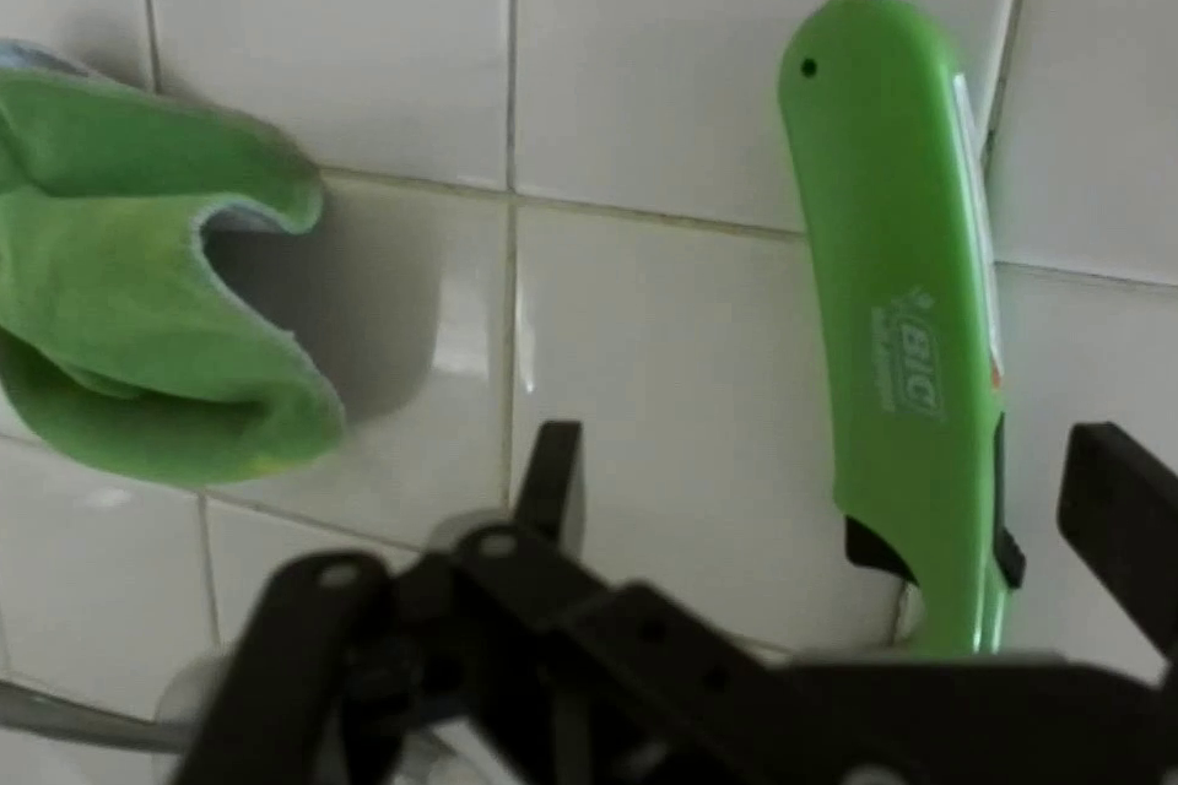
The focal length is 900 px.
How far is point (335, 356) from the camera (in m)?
0.27
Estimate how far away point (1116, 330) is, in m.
0.20
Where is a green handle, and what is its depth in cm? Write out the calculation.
Pixel: (893, 243)
Endpoints: (823, 337), (998, 312)
Span in the image = √((998 - 823)² + (337 - 312)²) = 177 px
Actual span ≈ 3.5 cm
Depth = focal length × actual span / span in the image = 900 × 3.5 / 177 = 17.8 cm
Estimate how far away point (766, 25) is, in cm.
19.8
